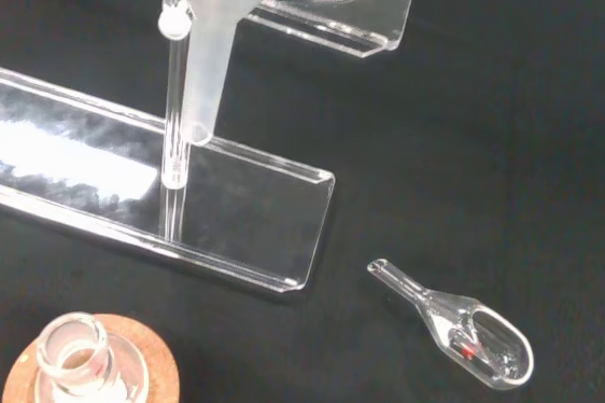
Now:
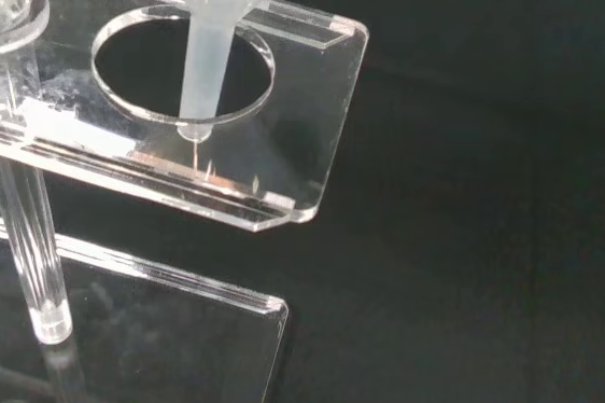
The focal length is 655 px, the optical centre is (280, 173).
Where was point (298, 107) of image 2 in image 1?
out of view
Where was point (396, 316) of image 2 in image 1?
[411, 190]
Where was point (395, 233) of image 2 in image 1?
[410, 137]
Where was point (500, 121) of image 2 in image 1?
[491, 64]
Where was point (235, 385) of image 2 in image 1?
[299, 224]
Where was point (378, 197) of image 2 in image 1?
[397, 112]
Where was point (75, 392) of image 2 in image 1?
[191, 221]
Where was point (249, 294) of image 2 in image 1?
[306, 168]
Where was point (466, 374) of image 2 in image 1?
[461, 229]
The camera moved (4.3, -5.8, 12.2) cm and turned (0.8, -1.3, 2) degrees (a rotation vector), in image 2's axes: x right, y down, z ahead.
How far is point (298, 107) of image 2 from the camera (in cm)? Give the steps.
In image 1: out of view, so can't triangulate
Depth by eye ≈ 16.2 cm
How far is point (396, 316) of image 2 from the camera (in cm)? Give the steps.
In image 1: (411, 190)
Lens distortion: small
Without the rotation = (411, 190) rotated by (-0.8, 1.3, -2) degrees = (427, 194)
Disparity in y = 194 - 316 = -122 px
Pixels from centre = 194 - 173 = 21 px
Depth = (focal length · move down - pixels from centre · move ahead) / disparity = (655 · (-5.8) - 21 · 12.2) / (-122) = (-3799 - 256.2) / (-122) = -4055.2 / (-122) = 33.2 cm
